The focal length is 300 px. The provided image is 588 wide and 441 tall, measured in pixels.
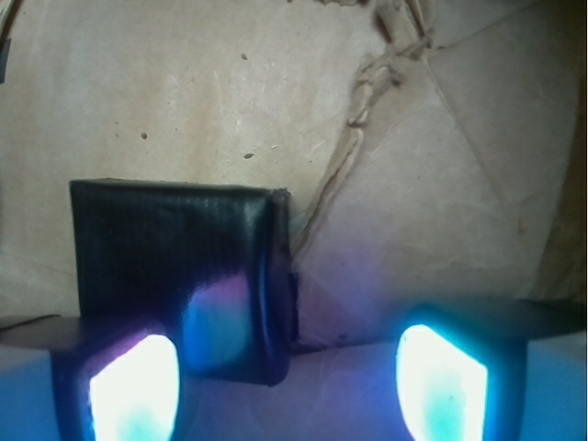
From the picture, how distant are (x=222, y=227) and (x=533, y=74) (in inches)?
3.23

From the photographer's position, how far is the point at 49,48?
0.074m

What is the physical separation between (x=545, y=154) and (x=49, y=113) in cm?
12.8

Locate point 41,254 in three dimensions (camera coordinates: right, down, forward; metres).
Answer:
(-0.067, 0.008, 0.081)

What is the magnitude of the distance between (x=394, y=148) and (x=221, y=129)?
43 mm

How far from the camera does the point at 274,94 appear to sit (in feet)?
0.243

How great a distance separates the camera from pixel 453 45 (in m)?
0.068

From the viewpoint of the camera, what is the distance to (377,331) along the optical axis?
0.078 metres

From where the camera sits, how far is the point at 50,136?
0.253 feet

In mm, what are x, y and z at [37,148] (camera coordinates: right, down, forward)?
(-66, -21, 78)

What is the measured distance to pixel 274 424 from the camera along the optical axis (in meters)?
0.084

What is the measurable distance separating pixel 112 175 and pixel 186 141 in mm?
22

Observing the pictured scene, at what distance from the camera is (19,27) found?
7.3 cm

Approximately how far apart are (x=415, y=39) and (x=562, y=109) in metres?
0.040

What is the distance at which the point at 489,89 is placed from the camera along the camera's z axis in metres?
0.068

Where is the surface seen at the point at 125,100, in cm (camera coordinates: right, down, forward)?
(-4.0, -3.2, 7.6)

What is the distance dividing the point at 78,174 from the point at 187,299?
0.048 metres

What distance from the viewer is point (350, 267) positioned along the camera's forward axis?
0.077 meters
